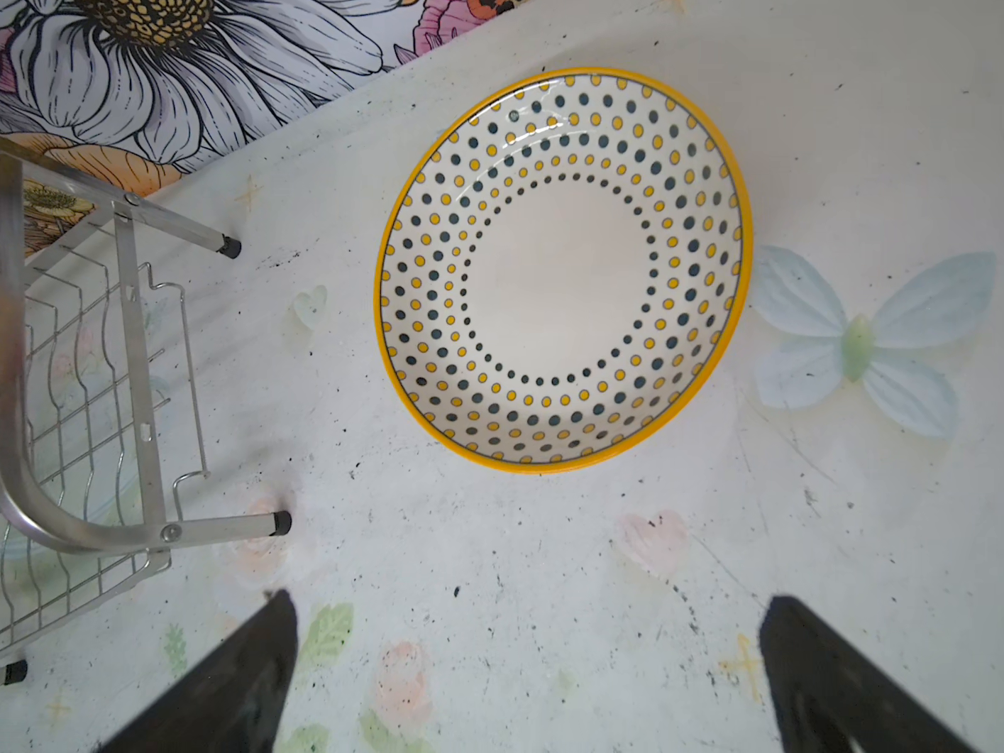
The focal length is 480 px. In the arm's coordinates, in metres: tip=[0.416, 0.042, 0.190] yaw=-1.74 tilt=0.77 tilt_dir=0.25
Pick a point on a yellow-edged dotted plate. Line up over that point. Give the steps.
Yellow-edged dotted plate: pixel (562, 270)
Spot straight below the gripper: (648, 525)
Offset right in the image ~ -0.038 m
Offset up in the image ~ 0.132 m
Image right, in the arm's axes = (cos(yaw), sin(yaw)) = (cos(-1.74), sin(-1.74)) = (-0.168, -0.986)
Image up, in the arm's axes = (-sin(yaw), cos(yaw)) = (0.986, -0.168)
Move = offset right * image right + offset up * image up = -0.038 * (-0.168, -0.986) + 0.132 * (0.986, -0.168) = (0.137, 0.015) m
Target = tip + move = (0.416, 0.042) + (0.137, 0.015) = (0.553, 0.057) m
Length of the move = sqrt(0.137**2 + 0.015**2) = 0.138 m
Lined up to begin with (within 0.02 m)? 0.138 >= 0.02, so no
